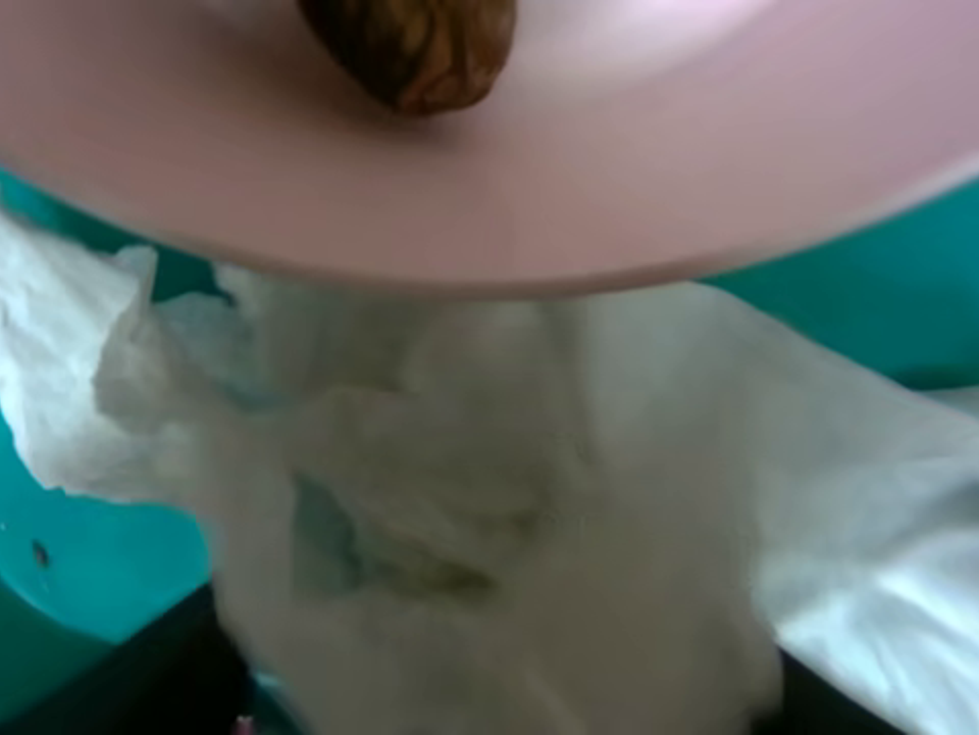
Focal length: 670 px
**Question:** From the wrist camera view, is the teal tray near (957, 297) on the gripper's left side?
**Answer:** No.

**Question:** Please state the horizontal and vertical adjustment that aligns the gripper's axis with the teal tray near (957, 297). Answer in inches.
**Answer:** Right by 2.7 in, up by 1.6 in.

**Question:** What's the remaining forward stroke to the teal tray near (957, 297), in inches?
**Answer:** Approximately 0.6 in.

